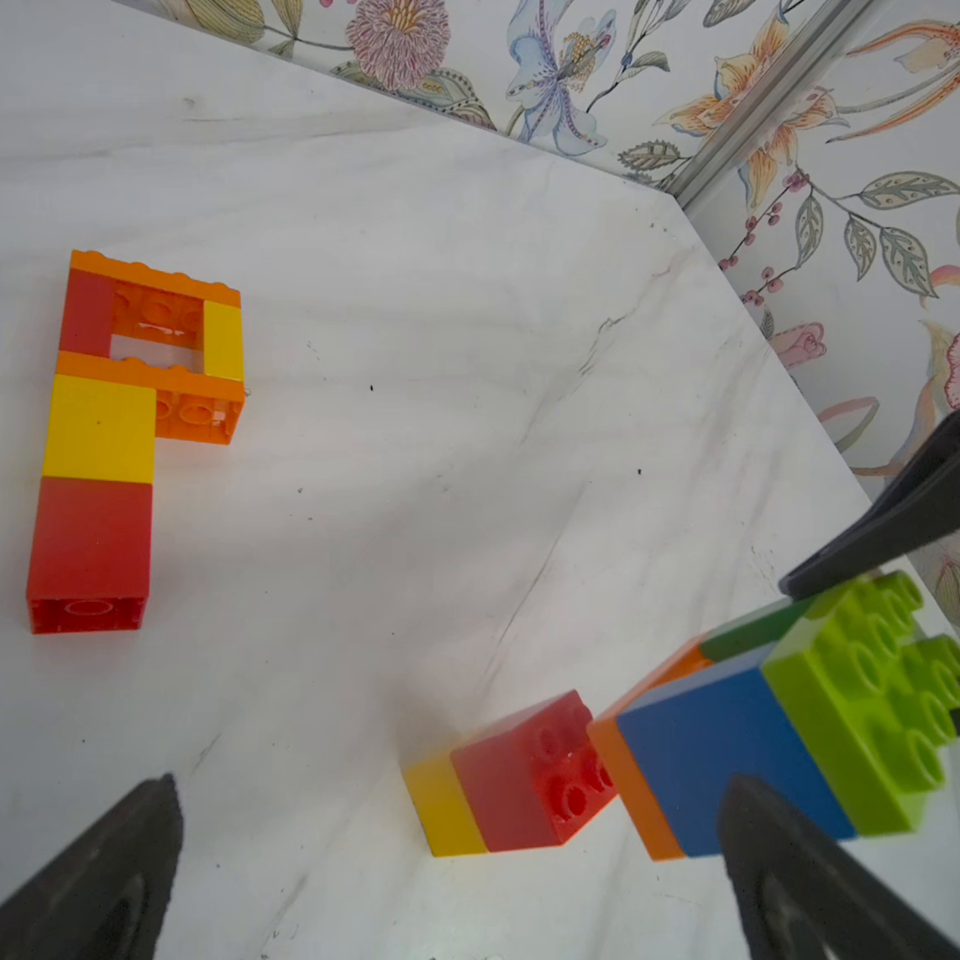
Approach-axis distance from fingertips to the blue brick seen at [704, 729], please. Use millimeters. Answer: Looks like 20mm.
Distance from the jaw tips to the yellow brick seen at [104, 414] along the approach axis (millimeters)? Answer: Something like 125mm.
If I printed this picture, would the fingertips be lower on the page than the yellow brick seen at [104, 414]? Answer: Yes.
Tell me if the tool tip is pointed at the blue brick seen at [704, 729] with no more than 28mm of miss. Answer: no
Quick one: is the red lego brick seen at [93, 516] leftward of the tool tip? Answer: yes
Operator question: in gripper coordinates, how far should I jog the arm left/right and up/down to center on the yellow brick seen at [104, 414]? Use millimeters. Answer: You'd move 122mm left and 21mm up.
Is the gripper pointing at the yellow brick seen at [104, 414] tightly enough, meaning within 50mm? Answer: no
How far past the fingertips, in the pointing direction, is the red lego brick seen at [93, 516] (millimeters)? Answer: Something like 96mm.
